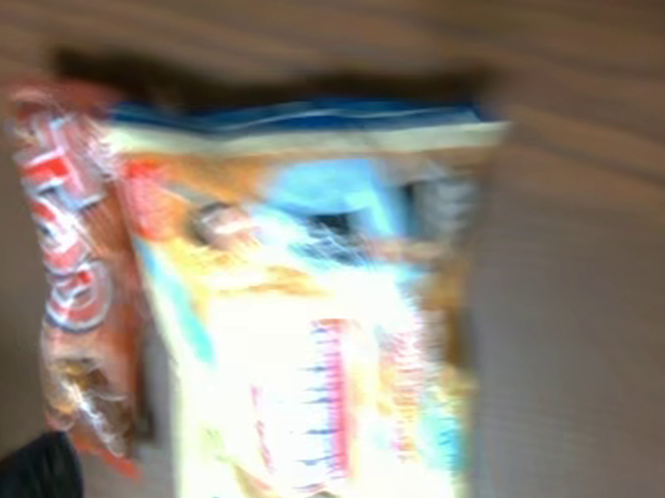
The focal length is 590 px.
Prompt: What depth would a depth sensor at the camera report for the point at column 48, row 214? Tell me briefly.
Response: 23.3 centimetres, roughly.

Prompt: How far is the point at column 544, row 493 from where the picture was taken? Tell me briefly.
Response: Somewhere near 25.4 centimetres.

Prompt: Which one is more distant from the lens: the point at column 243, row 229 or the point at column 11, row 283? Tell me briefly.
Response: The point at column 11, row 283 is the farther one.

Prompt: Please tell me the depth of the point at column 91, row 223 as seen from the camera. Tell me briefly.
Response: Looks like 23.1 centimetres.

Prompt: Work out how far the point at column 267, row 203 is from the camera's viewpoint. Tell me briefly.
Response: It's 20.2 centimetres away.

